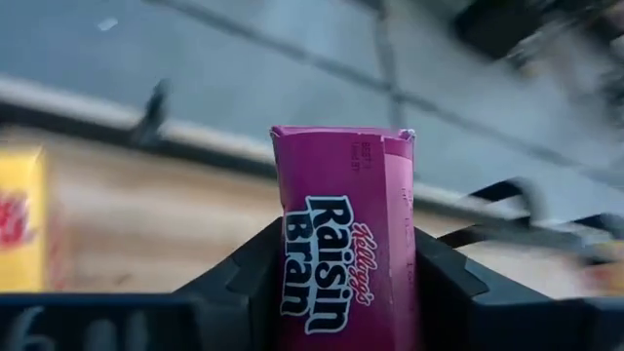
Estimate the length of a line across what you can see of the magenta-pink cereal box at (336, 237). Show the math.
True size ≈ 3.1 cm
Edges: (285, 239), (414, 236)
Apparent size = √((414 − 285)² + (239 − 236)²) = 129 px
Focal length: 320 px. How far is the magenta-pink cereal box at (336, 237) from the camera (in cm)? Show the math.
Distance = focal length × true size ÷ apparent size = 320 × 3.1 ÷ 129 = 7.7 cm
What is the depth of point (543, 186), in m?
2.77
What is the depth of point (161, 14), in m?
1.52
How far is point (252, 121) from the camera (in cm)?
149.3
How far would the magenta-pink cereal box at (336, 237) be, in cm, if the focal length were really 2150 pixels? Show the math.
Distance = focal length × true size ÷ apparent size = 2150 × 3.1 ÷ 129 = 51.7 cm
